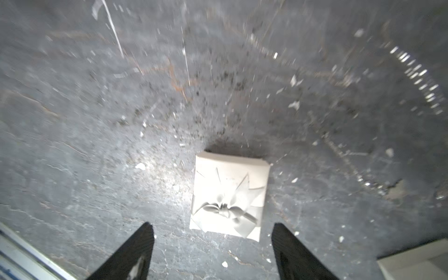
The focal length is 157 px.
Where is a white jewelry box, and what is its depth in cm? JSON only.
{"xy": [230, 194], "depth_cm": 14.8}
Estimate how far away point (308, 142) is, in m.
0.17
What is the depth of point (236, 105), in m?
0.17
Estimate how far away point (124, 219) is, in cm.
20.4
